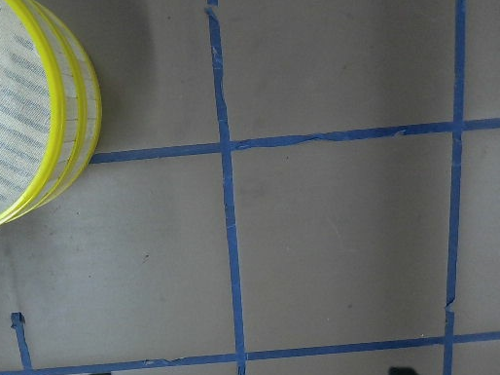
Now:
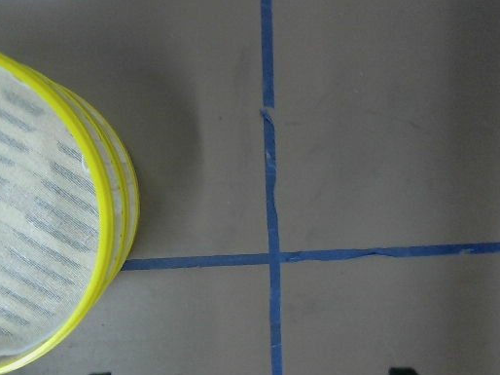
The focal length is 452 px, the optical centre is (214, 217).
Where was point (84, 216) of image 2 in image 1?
[41, 100]
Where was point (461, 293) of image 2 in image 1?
[397, 173]
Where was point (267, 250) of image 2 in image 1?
[218, 140]
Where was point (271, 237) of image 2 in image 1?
[221, 127]
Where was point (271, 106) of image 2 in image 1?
[215, 4]
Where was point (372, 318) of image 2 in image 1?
[316, 199]
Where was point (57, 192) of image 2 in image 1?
[17, 79]
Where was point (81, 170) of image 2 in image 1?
[35, 59]
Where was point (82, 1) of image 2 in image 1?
out of view
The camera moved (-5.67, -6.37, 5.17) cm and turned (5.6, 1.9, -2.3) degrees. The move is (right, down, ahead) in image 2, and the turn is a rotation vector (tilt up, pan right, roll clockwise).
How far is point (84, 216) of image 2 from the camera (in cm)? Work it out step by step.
In image 1: (41, 100)
Lens distortion: small
Without the rotation = (41, 100) rotated by (-5.6, -1.9, 2.3) degrees = (31, 138)
Disparity in y = 138 - 216 = -78 px
Pixels from centre = 138 - 217 = -79 px
Depth = (focal length × move down - pixels from centre × move ahead) / disparity = (452 × (-6.37) - (-79) × 5.17) / (-78) = (-2879.24 - (-408.43)) / (-78) = -2470.81 / (-78) = 31.7 cm
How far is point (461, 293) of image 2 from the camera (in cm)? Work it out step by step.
In image 1: (397, 173)
Lens distortion: small
Without the rotation = (397, 173) rotated by (-5.6, -1.9, 2.3) degrees = (380, 225)
Disparity in x = 380 - 461 = -81 px
Pixels from centre = 380 - 214 = 166 px
Depth = (focal length × move right - pixels from centre × move ahead) / disparity = (452 × (-5.67) - 166 × 5.17) / (-81) = (-2562.84 - 858.22) / (-81) = -3421.06 / (-81) = 42.2 cm
